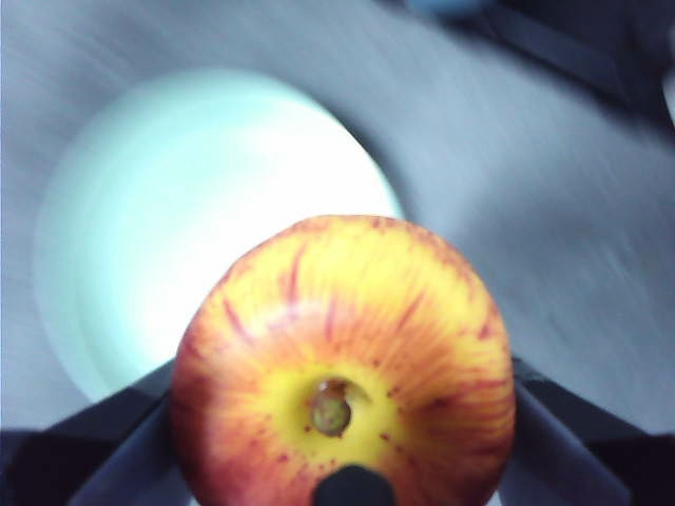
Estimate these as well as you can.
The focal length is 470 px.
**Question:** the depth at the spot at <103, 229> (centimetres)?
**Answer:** It's 28.8 cm away.

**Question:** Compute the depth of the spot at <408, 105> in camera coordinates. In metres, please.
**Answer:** The depth is 0.284 m.

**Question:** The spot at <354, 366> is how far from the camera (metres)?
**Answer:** Its depth is about 0.092 m.

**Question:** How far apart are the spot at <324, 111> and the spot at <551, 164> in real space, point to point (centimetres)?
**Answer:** That's roughly 13.5 cm.

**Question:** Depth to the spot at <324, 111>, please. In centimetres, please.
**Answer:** The camera is 29.0 cm from the spot at <324, 111>.

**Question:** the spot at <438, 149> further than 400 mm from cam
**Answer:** No.

